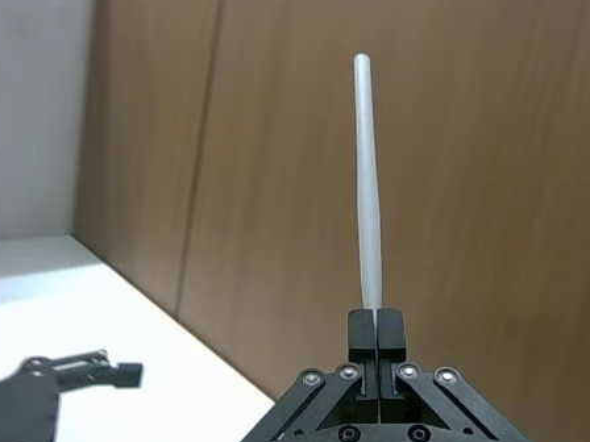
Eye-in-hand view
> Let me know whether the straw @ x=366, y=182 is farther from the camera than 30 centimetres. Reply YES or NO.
NO
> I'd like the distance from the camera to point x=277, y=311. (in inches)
23.3 inches
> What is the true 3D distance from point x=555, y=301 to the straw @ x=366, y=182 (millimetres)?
261 millimetres
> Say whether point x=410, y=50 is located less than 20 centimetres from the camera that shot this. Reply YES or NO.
NO
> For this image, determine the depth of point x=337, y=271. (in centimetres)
52.1 centimetres
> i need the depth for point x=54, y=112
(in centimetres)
87.7 centimetres
